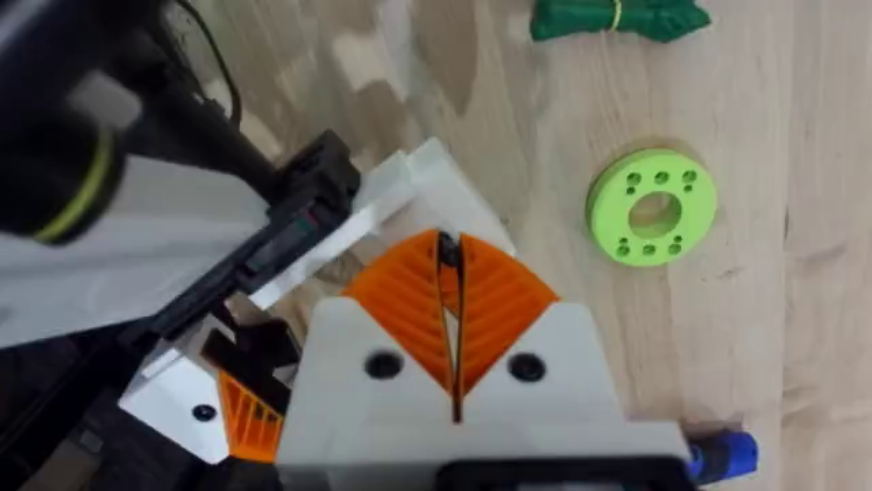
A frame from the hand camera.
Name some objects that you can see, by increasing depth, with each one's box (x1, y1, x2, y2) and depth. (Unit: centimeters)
- lime green plastic ring: [587, 149, 717, 266], 35.5 cm
- blue cylindrical object: [688, 430, 758, 484], 45.8 cm

